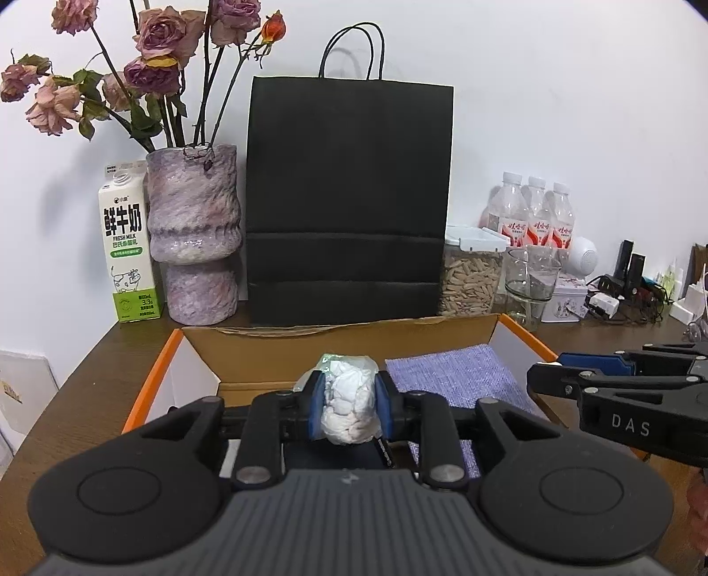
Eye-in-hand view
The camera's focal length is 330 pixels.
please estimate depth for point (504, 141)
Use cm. 48.6 cm.
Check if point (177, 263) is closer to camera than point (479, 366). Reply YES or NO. NO.
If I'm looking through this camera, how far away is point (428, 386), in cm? 24.0 cm.
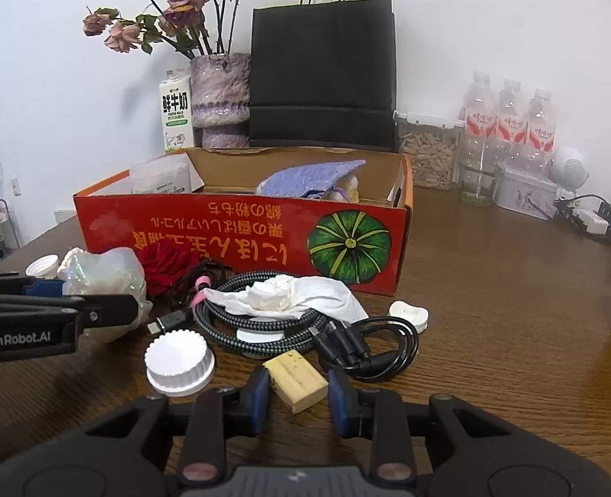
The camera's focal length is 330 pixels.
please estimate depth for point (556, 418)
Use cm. 13.3 cm.
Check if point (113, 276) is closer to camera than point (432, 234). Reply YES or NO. YES.
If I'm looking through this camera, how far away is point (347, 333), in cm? 18.7 cm.
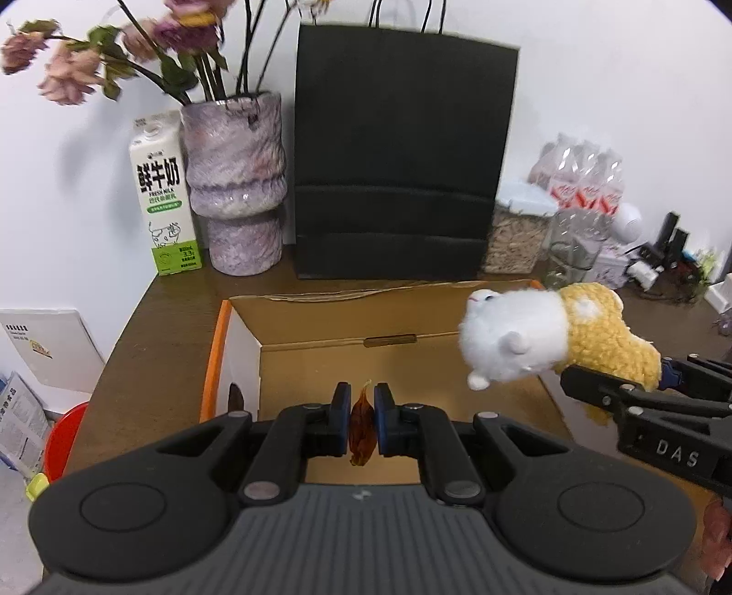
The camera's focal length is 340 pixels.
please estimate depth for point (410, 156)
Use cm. 37.4 cm.
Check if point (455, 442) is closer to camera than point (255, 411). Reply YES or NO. YES.
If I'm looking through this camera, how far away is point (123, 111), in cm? 37.5 cm.
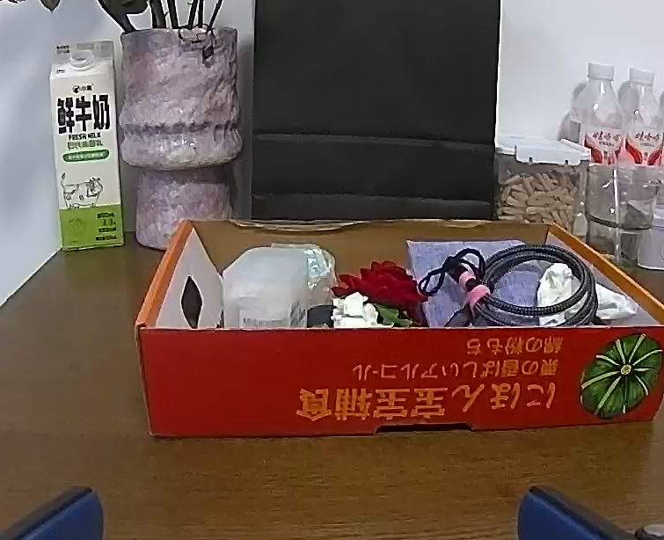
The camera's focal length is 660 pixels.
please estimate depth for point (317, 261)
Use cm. 50.8 cm.
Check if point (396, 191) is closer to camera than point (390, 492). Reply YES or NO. NO.
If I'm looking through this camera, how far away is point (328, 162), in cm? 68.2 cm.
